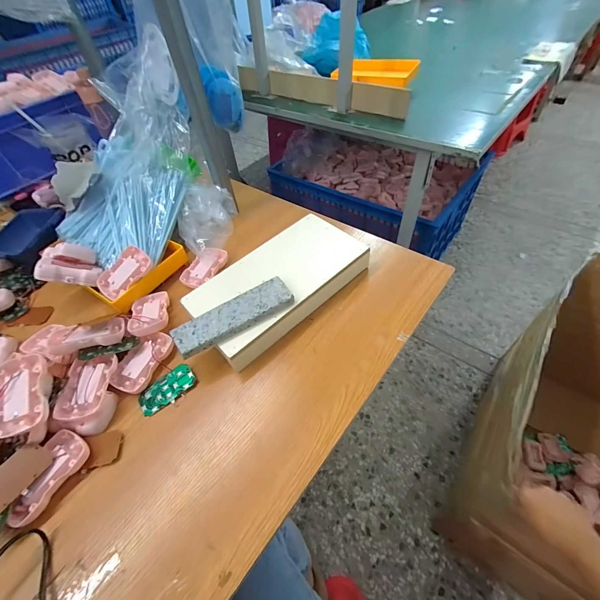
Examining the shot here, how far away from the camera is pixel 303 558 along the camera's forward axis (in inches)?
26.13

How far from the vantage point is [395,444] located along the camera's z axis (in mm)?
1022

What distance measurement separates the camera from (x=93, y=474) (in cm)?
34.6

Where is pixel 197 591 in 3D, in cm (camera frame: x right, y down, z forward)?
(-9.3, 26.5, 27.4)

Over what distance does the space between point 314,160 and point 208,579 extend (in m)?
1.50

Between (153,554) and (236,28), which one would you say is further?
(236,28)

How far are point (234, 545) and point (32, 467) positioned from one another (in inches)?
9.38

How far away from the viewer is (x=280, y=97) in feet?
3.45

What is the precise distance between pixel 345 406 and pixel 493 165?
2.32 metres

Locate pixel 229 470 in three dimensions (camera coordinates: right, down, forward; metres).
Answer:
(-0.079, 0.190, 0.335)

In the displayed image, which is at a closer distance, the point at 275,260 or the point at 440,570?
the point at 275,260

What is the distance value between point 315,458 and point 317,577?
631 mm

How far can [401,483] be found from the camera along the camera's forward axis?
952 millimetres

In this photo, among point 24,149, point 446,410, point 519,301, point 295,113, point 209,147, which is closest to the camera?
point 209,147

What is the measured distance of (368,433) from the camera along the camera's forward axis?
1048 millimetres

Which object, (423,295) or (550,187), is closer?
(423,295)

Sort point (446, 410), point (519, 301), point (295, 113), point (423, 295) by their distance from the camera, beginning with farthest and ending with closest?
point (519, 301) → point (446, 410) → point (295, 113) → point (423, 295)

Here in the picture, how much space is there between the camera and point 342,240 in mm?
489

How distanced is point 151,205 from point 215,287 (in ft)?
0.73

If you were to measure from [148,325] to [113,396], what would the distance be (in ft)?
0.34

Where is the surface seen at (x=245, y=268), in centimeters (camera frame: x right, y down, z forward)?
(-8.6, -5.0, 47.4)

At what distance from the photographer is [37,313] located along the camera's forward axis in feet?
1.71

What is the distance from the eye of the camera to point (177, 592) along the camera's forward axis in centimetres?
27.5
